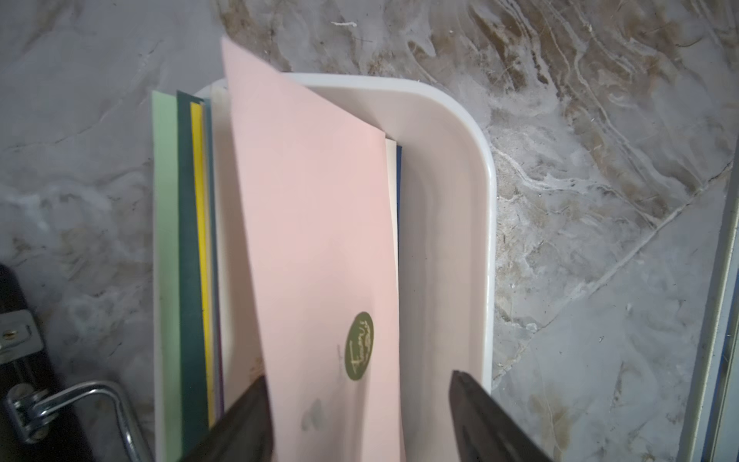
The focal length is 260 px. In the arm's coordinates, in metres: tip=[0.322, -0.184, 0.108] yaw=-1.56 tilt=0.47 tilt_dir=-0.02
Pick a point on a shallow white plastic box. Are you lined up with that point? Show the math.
Shallow white plastic box: at (447, 175)
Spot straight below the gripper: (364, 347)
Offset right in the picture ~ 0.048 m
Offset up in the picture ~ 0.084 m
Picture right, in the arm's axes = (cos(yaw), sin(yaw)) = (cos(-1.56), sin(-1.56)) = (0.011, -1.000)
Picture up, in the arm's axes = (-sin(yaw), cos(yaw)) = (1.000, 0.011)
Move = offset right * picture right + offset up * picture up = 0.048 * (0.011, -1.000) + 0.084 * (1.000, 0.011) = (0.085, -0.047) m
New position = tip + move = (0.322, -0.184) + (0.085, -0.047) = (0.407, -0.231) m
Distance to move = sqrt(0.085**2 + (-0.047)**2) = 0.097 m
Lined up (within 0.02 m)? 0.097 >= 0.02, so no
